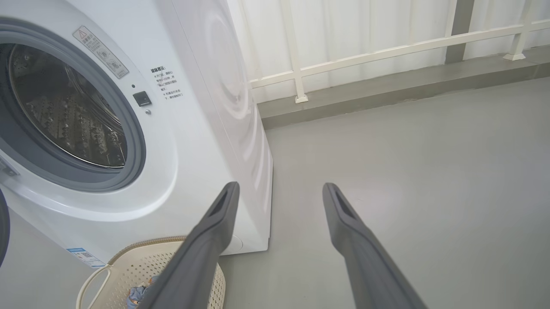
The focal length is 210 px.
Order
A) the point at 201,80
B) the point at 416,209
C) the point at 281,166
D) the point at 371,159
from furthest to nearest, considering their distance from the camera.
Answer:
1. the point at 281,166
2. the point at 371,159
3. the point at 416,209
4. the point at 201,80

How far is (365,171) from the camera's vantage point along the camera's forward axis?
758mm

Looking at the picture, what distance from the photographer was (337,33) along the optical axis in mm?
1075

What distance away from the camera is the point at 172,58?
0.950ft

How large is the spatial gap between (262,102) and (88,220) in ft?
3.58

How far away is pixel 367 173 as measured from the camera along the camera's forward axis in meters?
0.75

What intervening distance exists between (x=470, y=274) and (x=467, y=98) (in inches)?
36.05

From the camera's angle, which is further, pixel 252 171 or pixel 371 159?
pixel 371 159

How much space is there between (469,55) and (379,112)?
2.214 feet

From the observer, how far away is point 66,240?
570 mm

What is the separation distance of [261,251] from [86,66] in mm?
550

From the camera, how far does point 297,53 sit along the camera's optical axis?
1.12 meters

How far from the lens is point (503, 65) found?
0.99 m

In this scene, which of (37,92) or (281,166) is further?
(281,166)

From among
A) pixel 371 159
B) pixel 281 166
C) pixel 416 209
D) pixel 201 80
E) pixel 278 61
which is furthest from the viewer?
pixel 278 61

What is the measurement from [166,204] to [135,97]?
22.9 centimetres

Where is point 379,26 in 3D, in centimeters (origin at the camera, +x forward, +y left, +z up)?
(102.8, -52.8, 72.0)

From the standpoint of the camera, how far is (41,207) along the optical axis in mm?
488

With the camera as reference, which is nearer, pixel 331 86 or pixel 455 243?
pixel 455 243

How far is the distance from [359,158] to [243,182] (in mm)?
543

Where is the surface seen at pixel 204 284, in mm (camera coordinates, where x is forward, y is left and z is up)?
(64, 21, -35)

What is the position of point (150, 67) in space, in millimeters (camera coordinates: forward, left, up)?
(296, 175, 147)

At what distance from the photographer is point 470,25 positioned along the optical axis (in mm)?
980
